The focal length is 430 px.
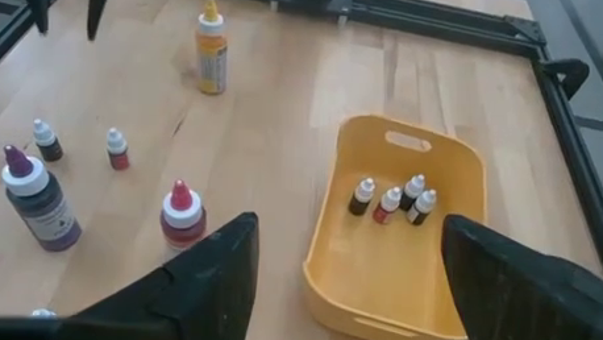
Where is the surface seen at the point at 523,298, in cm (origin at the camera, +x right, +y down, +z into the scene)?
(3.7, 2.2, 7.1)

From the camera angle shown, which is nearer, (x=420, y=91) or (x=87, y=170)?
(x=87, y=170)

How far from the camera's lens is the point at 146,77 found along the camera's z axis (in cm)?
52.6

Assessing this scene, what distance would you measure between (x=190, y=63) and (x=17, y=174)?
0.29 m

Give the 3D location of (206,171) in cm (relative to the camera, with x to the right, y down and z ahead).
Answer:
(-10.0, 0.2, 45.1)

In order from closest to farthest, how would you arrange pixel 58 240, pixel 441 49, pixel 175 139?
pixel 58 240
pixel 175 139
pixel 441 49

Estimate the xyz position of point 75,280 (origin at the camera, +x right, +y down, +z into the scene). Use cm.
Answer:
(-19.2, 9.3, 36.1)

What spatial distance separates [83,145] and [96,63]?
0.440 feet

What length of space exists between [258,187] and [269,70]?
0.19 m

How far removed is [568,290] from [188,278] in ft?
0.20

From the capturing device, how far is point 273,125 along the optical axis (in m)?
0.51

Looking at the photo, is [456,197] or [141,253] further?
[456,197]

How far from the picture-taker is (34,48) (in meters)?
0.53

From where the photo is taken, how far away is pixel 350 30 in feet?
2.15

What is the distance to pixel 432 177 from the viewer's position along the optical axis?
18.13 inches

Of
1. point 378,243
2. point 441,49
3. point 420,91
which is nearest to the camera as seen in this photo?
point 378,243

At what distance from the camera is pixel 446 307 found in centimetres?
37.9

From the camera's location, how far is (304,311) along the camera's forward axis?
0.37 m

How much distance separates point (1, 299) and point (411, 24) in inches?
24.66

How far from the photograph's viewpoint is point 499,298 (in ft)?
0.26

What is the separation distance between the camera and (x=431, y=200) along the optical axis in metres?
0.43

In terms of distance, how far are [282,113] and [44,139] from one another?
25.4 cm

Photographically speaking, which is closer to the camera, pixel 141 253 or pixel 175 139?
pixel 141 253
